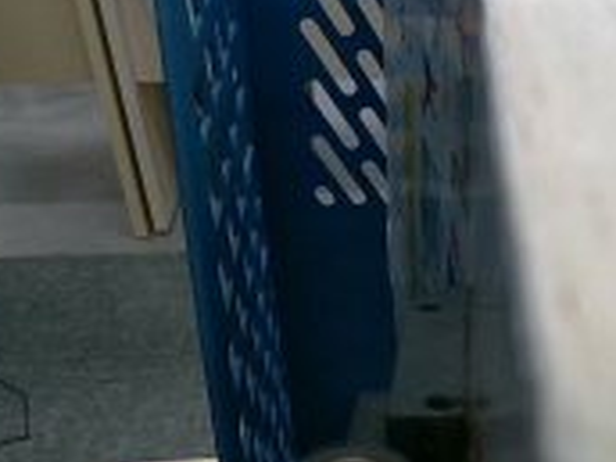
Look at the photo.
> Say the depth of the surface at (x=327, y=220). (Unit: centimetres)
Its depth is about 27.9cm.
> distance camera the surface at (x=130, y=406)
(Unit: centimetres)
The camera is 129.8cm from the surface at (x=130, y=406).
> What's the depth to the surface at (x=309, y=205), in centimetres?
That's 27.6cm.
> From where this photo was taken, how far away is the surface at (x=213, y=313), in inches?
The camera is 6.5in from the surface at (x=213, y=313).
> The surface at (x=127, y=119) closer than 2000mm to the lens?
yes
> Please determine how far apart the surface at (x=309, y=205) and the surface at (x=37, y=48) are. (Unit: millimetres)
The distance is about 1326mm.
